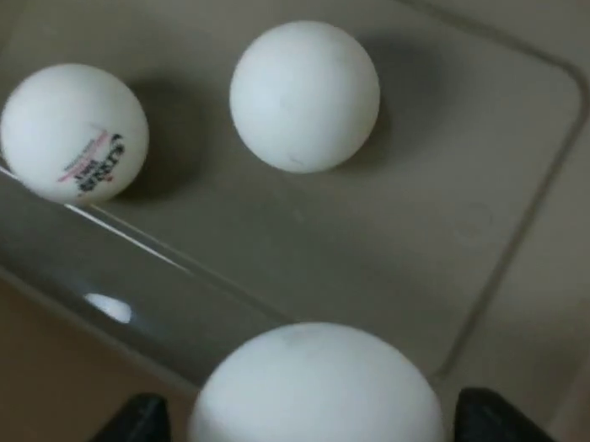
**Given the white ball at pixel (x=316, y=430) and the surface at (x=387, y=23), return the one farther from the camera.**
The surface at (x=387, y=23).

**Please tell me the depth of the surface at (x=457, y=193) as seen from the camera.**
21.7 cm.

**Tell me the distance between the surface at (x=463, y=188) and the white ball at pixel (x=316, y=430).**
13.0 cm.

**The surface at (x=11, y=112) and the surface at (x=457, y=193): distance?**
12.6 cm.

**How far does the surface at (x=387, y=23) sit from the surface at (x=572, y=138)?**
6.2 cm.

